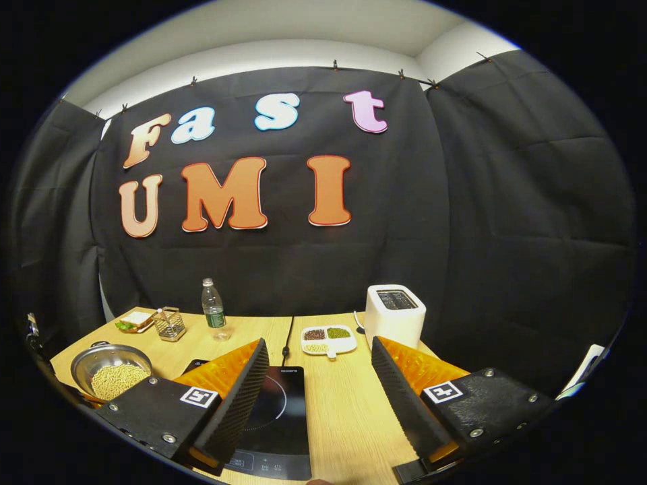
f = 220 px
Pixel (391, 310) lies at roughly 46.7 centimetres from the camera.
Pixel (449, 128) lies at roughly 83.7 centimetres from the camera.
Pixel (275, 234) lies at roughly 86.2 centimetres from the camera.
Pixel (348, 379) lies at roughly 42.0 centimetres from the camera.
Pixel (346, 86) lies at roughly 85.1 centimetres from the camera.
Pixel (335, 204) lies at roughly 87.9 centimetres from the camera.
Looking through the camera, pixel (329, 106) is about 84.9 centimetres away.
